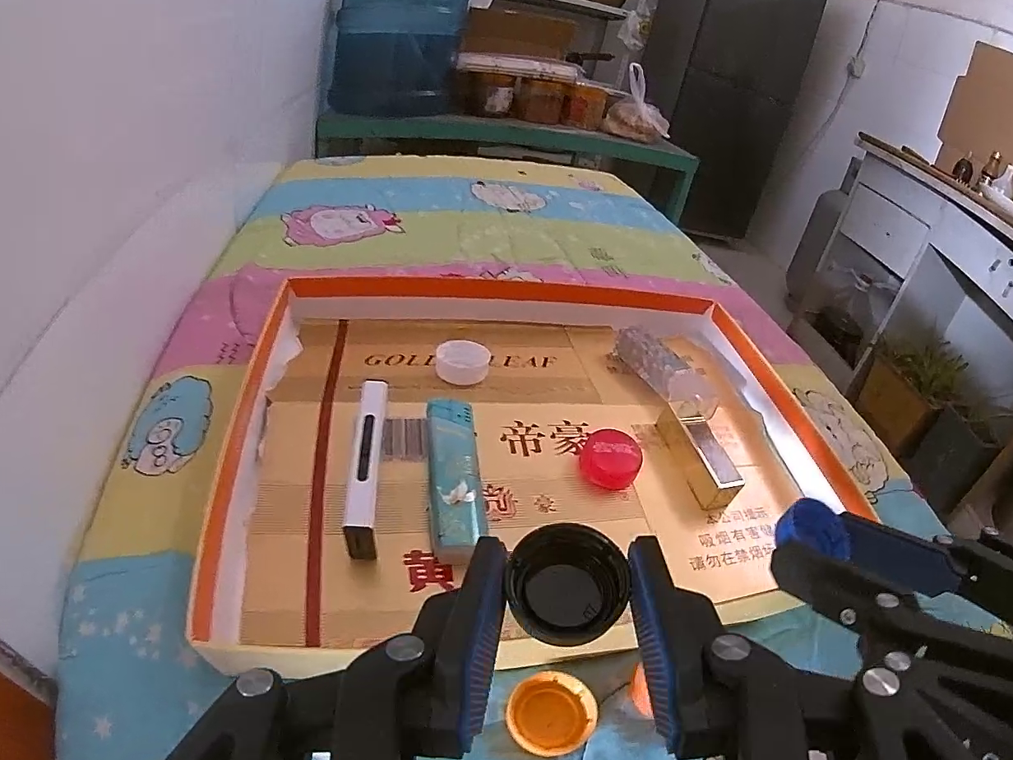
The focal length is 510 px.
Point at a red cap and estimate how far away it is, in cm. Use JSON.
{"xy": [609, 456], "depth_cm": 24.0}
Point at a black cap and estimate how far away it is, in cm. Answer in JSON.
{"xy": [568, 579], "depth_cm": 12.2}
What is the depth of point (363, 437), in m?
0.196
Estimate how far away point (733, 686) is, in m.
0.072
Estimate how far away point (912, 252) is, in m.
1.076
